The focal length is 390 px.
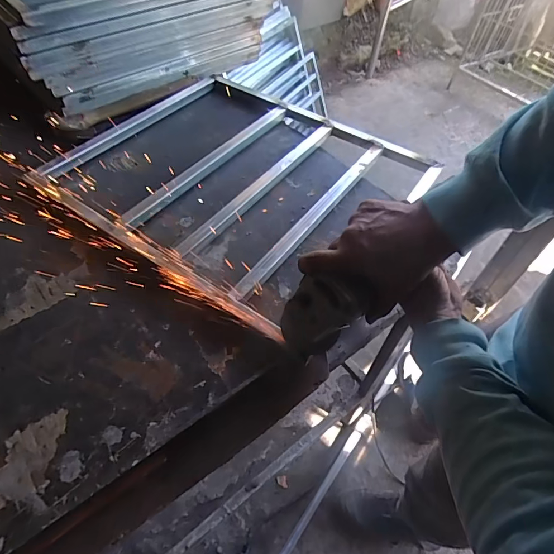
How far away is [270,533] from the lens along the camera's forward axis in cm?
102.2

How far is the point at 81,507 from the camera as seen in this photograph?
383mm

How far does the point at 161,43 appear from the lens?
2.616 ft

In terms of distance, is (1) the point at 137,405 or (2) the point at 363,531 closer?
(1) the point at 137,405

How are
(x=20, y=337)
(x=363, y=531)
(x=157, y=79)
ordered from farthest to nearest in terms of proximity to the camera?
(x=363, y=531) > (x=157, y=79) > (x=20, y=337)

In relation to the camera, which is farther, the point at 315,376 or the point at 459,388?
the point at 315,376

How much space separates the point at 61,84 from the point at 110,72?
9.6cm

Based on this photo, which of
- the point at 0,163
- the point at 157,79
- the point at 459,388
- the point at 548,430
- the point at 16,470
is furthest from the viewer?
the point at 157,79

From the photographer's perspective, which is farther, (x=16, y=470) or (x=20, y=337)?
(x=20, y=337)

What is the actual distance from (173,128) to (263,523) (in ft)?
3.260

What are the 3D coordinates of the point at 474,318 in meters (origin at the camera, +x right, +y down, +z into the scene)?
(0.708, 0.147, 1.398)

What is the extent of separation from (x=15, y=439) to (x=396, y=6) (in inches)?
112.66

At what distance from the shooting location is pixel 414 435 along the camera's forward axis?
46.84 inches

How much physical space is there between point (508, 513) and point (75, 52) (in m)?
0.879

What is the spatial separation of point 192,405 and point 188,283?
15.7 centimetres

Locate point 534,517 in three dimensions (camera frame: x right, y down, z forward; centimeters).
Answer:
(17.3, 16.1, 26.1)

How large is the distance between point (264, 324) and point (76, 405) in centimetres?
23.2

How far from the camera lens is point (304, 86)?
1947mm

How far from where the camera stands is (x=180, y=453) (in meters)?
0.431

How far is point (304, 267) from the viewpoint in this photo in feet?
1.359

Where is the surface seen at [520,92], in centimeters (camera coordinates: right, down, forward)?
(143.3, -108.5, 229.0)

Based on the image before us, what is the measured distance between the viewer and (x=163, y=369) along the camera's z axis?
1.545ft

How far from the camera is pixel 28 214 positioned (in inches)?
23.04
